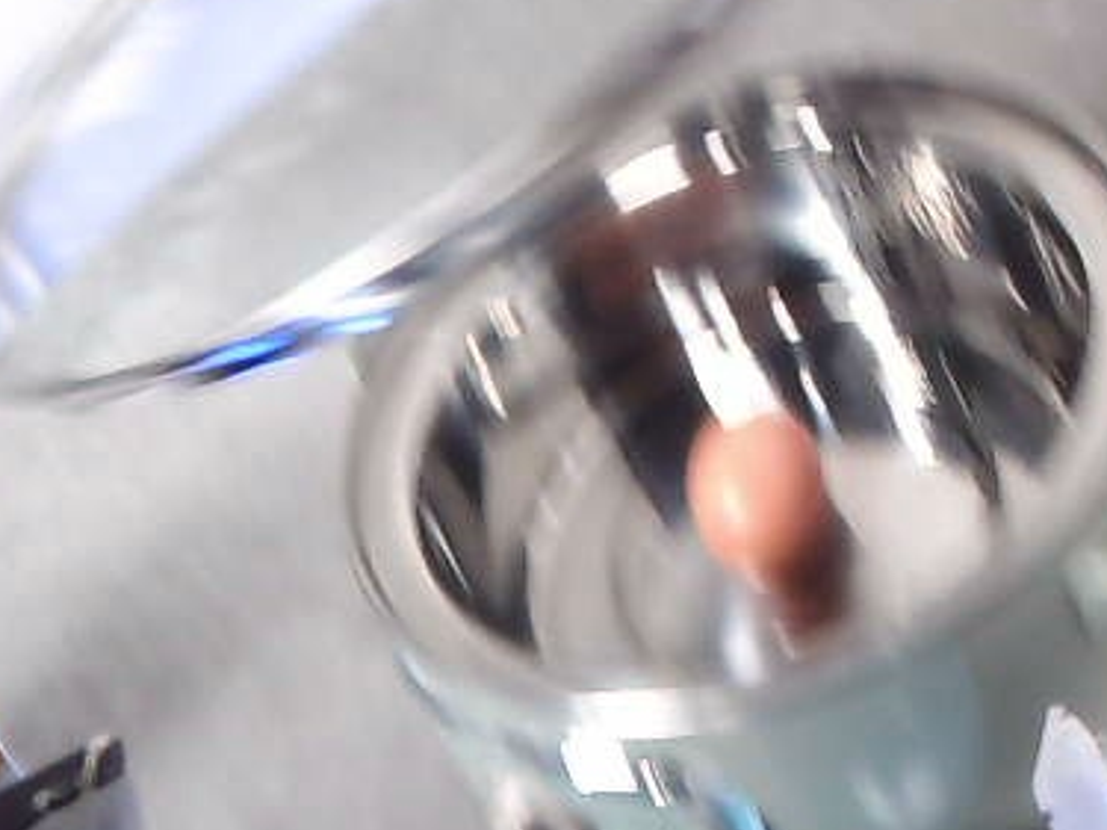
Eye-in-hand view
Edge to edge, the brown egg spans 4.0 centimeters.
The object referred to as the brown egg is roughly 5.8 centimeters long.
The camera depth at the brown egg is 39.5 centimeters.
